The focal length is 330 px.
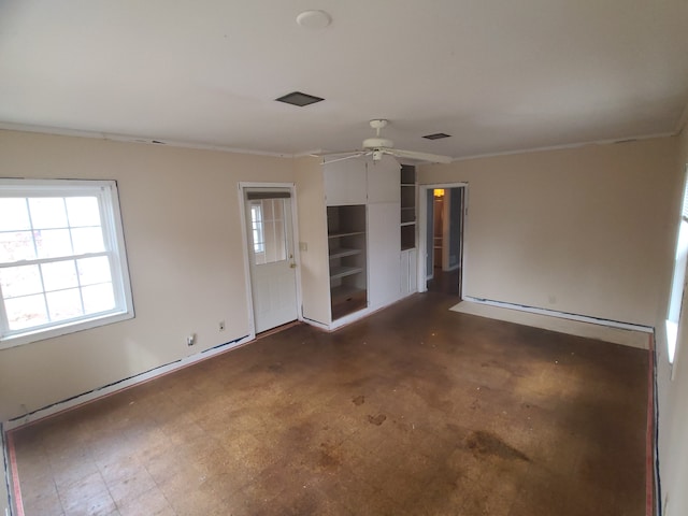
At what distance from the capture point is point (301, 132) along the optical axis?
3.30m

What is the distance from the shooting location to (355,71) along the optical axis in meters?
1.81

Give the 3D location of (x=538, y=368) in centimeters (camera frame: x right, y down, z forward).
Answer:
(210, 119, 361)

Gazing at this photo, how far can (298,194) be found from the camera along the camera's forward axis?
4859mm

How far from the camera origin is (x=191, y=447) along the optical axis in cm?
260

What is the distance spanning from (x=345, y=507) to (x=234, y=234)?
318cm

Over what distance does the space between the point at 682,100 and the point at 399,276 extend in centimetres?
414

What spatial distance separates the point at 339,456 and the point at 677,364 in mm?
2231

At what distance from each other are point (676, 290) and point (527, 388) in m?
1.47

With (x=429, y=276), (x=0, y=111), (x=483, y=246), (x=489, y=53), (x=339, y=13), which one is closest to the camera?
(x=339, y=13)

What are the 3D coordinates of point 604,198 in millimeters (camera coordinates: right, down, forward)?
(3424, -784, 4383)

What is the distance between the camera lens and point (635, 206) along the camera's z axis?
420 cm

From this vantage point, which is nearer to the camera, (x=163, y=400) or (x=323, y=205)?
(x=163, y=400)

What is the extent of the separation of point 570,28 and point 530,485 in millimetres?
2555

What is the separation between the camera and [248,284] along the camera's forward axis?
14.6ft

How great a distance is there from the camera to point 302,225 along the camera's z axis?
4.90 meters

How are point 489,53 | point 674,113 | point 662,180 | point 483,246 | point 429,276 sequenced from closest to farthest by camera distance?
1. point 489,53
2. point 674,113
3. point 662,180
4. point 483,246
5. point 429,276

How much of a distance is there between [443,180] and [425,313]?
93.1 inches

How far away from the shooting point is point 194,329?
3.96 meters

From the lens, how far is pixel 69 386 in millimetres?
3107

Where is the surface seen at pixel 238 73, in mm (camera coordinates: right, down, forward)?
(-571, -993, 1798)

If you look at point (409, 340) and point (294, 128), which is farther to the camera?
point (409, 340)

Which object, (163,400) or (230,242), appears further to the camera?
(230,242)
